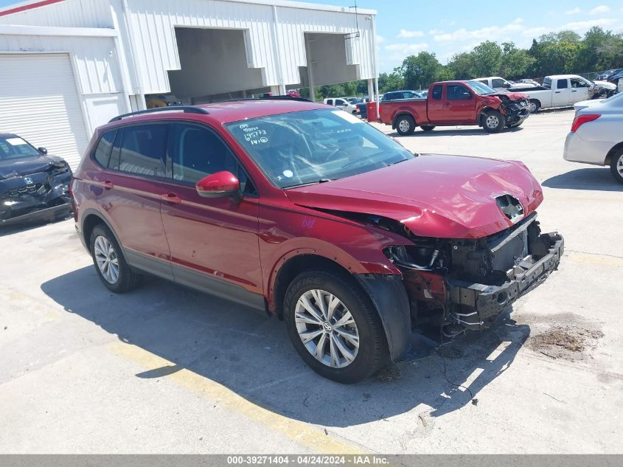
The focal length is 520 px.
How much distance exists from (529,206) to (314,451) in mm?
2273

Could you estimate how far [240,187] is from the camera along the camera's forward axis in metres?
3.94

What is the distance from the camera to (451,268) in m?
3.35

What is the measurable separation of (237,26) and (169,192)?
15.2m

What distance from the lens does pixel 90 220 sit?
5879 millimetres

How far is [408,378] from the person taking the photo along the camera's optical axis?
364 cm

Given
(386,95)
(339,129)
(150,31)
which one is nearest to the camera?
(339,129)

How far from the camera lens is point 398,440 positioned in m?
3.02

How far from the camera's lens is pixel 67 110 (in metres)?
14.4

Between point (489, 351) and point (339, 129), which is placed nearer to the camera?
point (489, 351)

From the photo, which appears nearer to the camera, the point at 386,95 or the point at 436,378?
the point at 436,378

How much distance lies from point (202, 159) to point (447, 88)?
625 inches

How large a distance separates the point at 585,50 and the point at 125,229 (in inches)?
2224

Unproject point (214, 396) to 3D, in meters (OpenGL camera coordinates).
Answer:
(-0.68, -1.14, -3.67)

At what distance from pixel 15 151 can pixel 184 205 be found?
7.61 meters

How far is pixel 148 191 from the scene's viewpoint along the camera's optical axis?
15.7 feet

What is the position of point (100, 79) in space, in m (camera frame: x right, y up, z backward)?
(-5.95, 4.35, -14.78)

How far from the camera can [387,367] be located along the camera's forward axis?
373 cm

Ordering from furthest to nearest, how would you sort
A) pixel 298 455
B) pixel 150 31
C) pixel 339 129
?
pixel 150 31
pixel 339 129
pixel 298 455

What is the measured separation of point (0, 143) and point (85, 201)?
579cm

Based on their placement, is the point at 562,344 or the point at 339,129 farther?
the point at 339,129

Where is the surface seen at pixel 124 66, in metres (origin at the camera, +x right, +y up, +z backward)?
(-5.38, 4.83, -15.11)

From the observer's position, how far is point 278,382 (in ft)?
12.3
